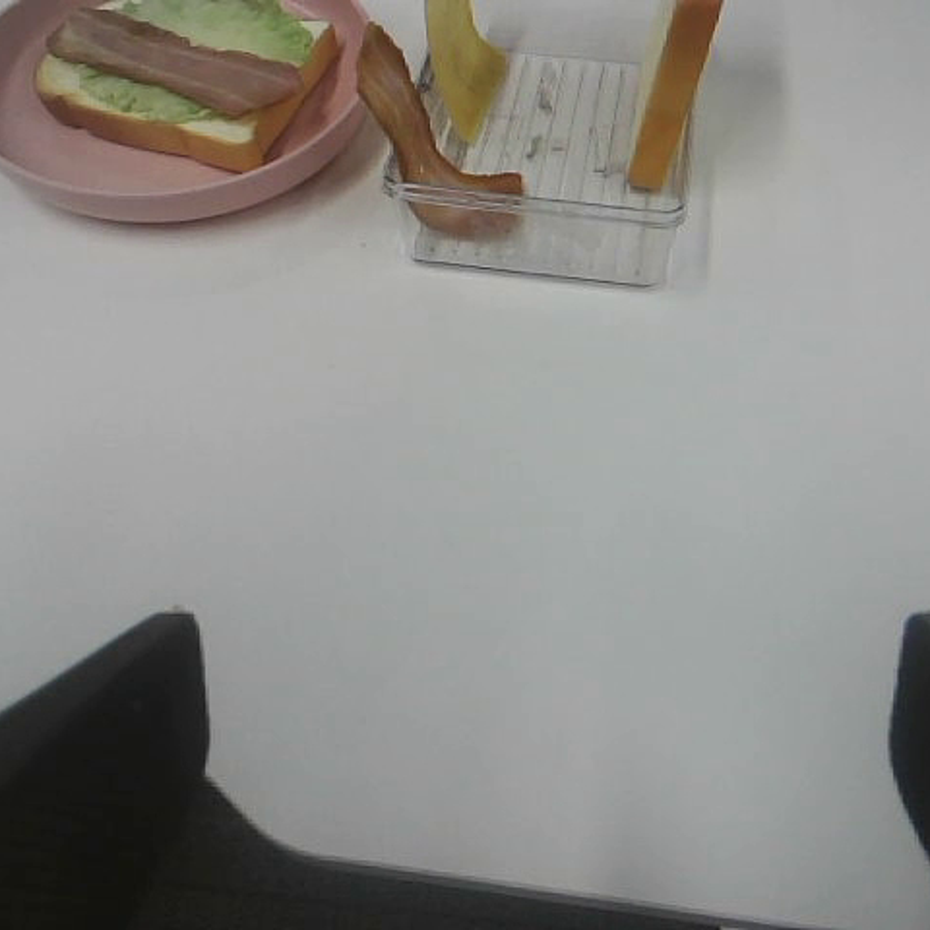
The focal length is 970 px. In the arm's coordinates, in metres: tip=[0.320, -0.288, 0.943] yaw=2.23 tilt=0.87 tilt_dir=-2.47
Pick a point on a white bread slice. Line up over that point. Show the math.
White bread slice: at (679, 49)
Where the gripper would land: (551, 857)
Offset right in the image ≈ 0.058 m
Offset up in the image ≈ 0.315 m
Image right, in the arm's axes = (cos(yaw), sin(yaw)) = (cos(2.23), sin(2.23)) = (-0.612, 0.790)
Image up, in the arm's axes = (-sin(yaw), cos(yaw)) = (-0.790, -0.612)
Move = offset right × image right + offset up × image up = 0.058 × (-0.612, 0.790) + 0.315 × (-0.790, -0.612) = (-0.284, -0.147) m
Target = tip + move = (0.320, -0.288) + (-0.284, -0.147) = (0.036, -0.435) m
Distance to move = √((-0.284)² + (-0.147)²) = 0.320 m
Lined up before the move (within 0.02 m)? 0.320 ≥ 0.02, so no
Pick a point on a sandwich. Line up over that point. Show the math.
Sandwich: at (196, 78)
Where the gripper would land: (551, 857)
Offset right in the image ≈ -0.167 m
Offset up in the image ≈ 0.347 m
Image right, in the arm's axes = (cos(yaw), sin(yaw)) = (cos(2.23), sin(2.23)) = (-0.612, 0.790)
Image up, in the arm's axes = (-sin(yaw), cos(yaw)) = (-0.790, -0.612)
Move = offset right × image right + offset up × image up = -0.167 × (-0.612, 0.790) + 0.347 × (-0.790, -0.612) = (-0.172, -0.344) m
Target = tip + move = (0.320, -0.288) + (-0.172, -0.344) = (0.148, -0.632) m
Distance to move = √((-0.172)² + (-0.344)²) = 0.385 m
Lined up before the move (within 0.02 m)? 0.385 ≥ 0.02, so no
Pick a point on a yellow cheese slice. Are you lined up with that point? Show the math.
Yellow cheese slice: at (467, 66)
Where the gripper would land: (551, 857)
Offset right in the image ≈ -0.039 m
Offset up in the image ≈ 0.373 m
Image right, in the arm's axes = (cos(yaw), sin(yaw)) = (cos(2.23), sin(2.23)) = (-0.612, 0.790)
Image up, in the arm's axes = (-sin(yaw), cos(yaw)) = (-0.790, -0.612)
Move = offset right × image right + offset up × image up = -0.039 × (-0.612, 0.790) + 0.373 × (-0.790, -0.612) = (-0.271, -0.259) m
Target = tip + move = (0.320, -0.288) + (-0.271, -0.259) = (0.049, -0.547) m
Distance to move = √((-0.271)² + (-0.259)²) = 0.375 m
Lined up (within 0.02 m)? 0.375 ≥ 0.02, so no
